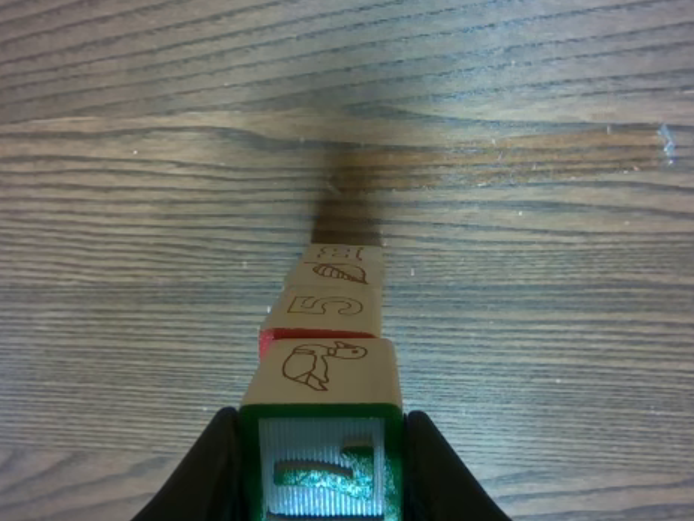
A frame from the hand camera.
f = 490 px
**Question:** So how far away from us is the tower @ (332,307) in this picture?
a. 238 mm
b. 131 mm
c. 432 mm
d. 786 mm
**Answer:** b.

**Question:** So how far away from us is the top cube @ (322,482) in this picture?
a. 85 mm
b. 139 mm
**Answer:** a.

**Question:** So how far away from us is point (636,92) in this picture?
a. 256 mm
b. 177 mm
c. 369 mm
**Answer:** b.

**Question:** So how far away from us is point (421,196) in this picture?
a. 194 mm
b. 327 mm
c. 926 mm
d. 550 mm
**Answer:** a.

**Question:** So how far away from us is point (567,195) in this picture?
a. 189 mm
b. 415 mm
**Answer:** a.

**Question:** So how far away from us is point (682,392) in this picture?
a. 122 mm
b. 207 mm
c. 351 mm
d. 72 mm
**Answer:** b.

